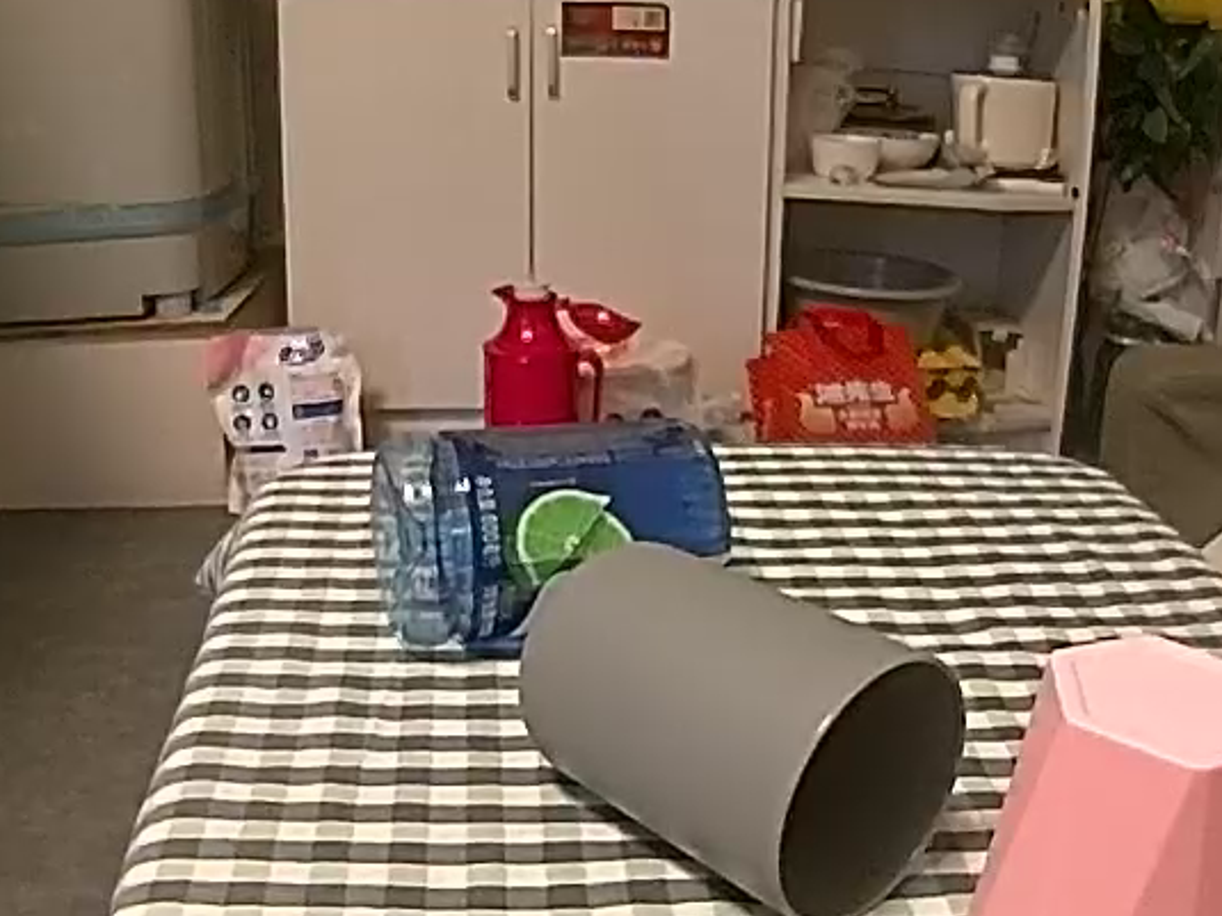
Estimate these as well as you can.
With y measured upward from the image's bottom edge, which of the grey cup at 745,732 or the blue plastic bottle at 537,515 comes first when sorting by y descending? -> The blue plastic bottle.
If the grey cup at 745,732 is dragged toward the pink faceted cup at 1111,898, which side of the grey cup at 745,732 trails, left or right? -> Left.
The pink faceted cup at 1111,898 should sit in the middle of the final image. Trimming is not allowed, only adding canvas: which side, right or left? -> Right.
To get the washing machine at 60,46 out of the picture by the shortest sideways route, do I slide it left or right? -> Left.
If the blue plastic bottle at 537,515 rolls and bumps the grey cup at 745,732, does the grey cup at 745,732 get pushed left or right as the camera sees it? -> Right.
